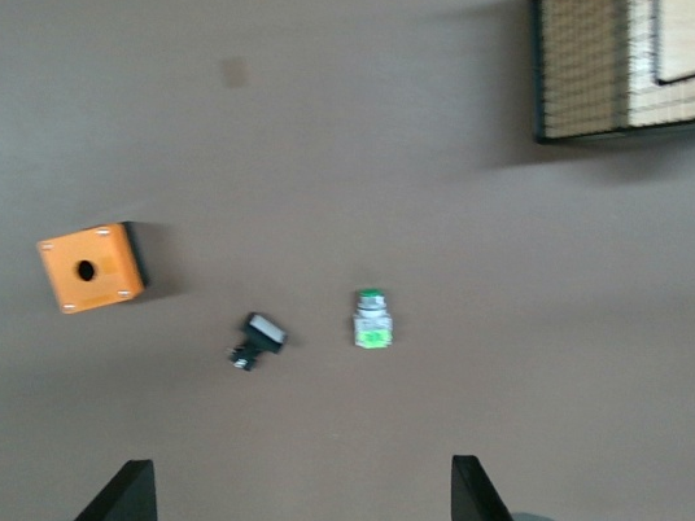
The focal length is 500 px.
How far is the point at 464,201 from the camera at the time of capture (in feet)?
1.88

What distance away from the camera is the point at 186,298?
1.871 feet

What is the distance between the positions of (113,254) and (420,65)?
37.4 centimetres

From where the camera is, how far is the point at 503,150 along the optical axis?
22.34 inches

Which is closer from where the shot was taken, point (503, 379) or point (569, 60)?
point (569, 60)

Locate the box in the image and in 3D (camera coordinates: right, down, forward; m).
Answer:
(92, 267), at (-0.257, 0.007, 0.500)

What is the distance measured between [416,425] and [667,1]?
0.49 metres

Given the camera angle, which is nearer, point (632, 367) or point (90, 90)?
point (90, 90)

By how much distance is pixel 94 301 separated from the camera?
19.65 inches

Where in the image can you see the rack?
[620, 52]

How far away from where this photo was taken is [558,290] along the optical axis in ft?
1.97

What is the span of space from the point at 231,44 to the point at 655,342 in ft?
1.99

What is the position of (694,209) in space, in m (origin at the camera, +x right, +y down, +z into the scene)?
(0.408, -0.060, 0.596)

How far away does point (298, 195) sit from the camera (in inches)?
22.00

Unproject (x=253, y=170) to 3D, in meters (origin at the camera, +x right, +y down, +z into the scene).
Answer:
(-0.103, -0.098, 0.550)

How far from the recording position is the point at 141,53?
521mm

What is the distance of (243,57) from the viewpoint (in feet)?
1.74

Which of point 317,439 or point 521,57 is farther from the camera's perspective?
point 317,439

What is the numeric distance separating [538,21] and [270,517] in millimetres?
664
